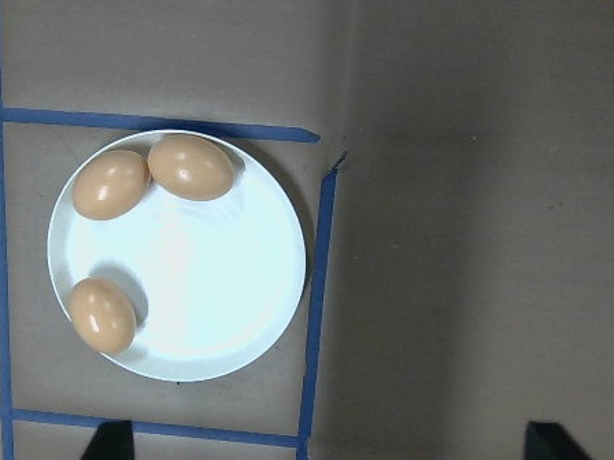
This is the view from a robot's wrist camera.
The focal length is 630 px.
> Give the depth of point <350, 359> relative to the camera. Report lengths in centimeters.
47.0 centimeters.
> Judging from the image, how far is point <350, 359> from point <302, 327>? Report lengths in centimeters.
4.3 centimeters.
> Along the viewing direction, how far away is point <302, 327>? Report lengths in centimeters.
46.5 centimeters.
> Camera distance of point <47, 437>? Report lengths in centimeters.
49.2 centimeters.
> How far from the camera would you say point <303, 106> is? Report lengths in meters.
0.427 meters.
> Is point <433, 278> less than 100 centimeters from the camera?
Yes.
